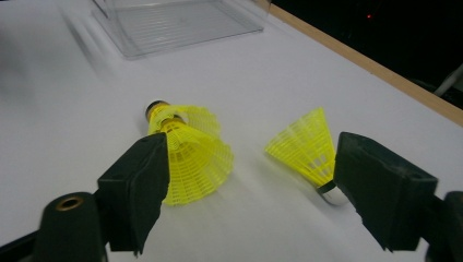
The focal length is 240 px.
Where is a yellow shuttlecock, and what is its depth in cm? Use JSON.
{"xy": [200, 154], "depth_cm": 20.2}
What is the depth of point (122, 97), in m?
0.26
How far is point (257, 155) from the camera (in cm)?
23.5
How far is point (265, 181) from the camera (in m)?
0.22
